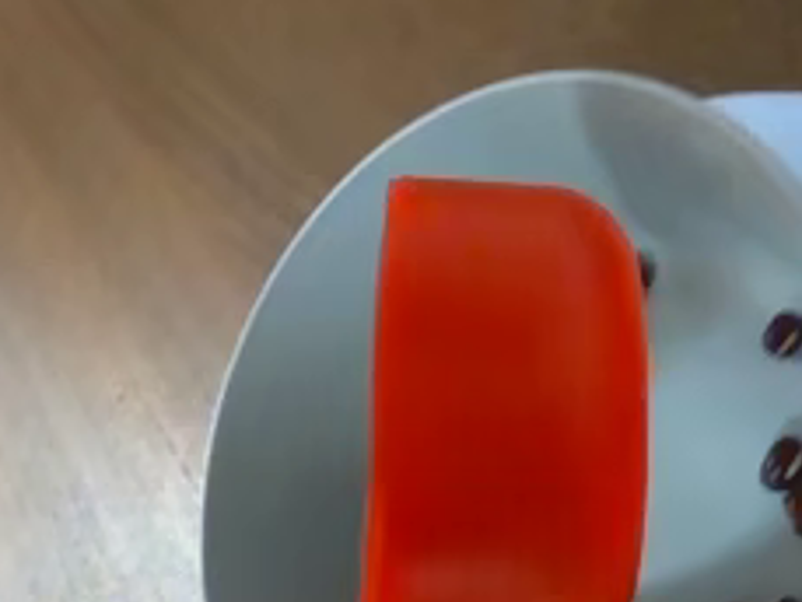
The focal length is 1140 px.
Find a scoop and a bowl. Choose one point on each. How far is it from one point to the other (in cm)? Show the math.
Scoop: pixel (509, 309), depth ~ 9.8 cm
Bowl: pixel (604, 134), depth ~ 17.7 cm
Gap across the image ~ 3.7 cm
Depth gap = 17.7 - 9.8 = 7.9 cm
Straight-line distance = sqrt(gap across the image**2 + depth gap**2) = sqrt(3.7**2 + 7.9**2) = 8.7 cm
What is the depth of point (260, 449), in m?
0.209
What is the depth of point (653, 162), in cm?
17.7
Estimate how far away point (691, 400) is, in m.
0.192
